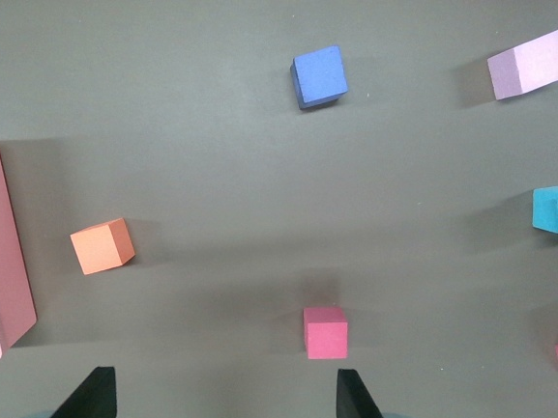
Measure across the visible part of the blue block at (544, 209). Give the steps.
Real span ≈ 6.1 cm
Edges: (544, 188), (544, 230)
Span in pixels = 230 − 188 = 42 px
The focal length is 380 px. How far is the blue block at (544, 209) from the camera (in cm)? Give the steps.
Distance = focal length × real span / span in pixels = 380 × 6.1 / 42 = 55.2 cm
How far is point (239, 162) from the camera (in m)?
0.56
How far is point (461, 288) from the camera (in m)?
0.59
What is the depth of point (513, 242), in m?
0.58
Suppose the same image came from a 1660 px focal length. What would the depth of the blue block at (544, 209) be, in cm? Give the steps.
Distance = focal length × real span / span in pixels = 1660 × 6.1 / 42 = 241.1 cm
